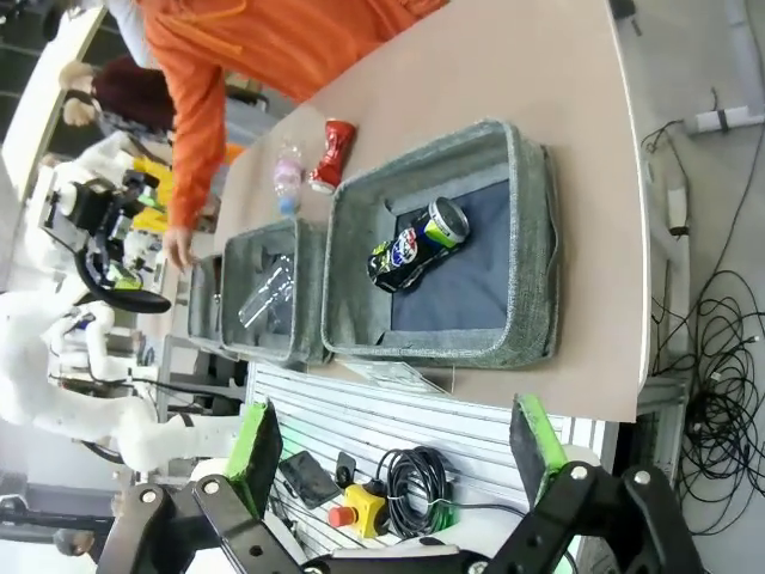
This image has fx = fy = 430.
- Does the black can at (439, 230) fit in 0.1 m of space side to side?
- Yes.
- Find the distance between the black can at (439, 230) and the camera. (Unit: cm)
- 46.3 cm from the camera.
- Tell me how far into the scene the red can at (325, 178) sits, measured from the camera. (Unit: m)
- The red can at (325, 178) sits about 0.722 m away.
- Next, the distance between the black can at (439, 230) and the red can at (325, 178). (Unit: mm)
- Approximately 330 mm.
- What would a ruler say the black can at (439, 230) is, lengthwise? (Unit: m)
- It comes to about 0.137 m.
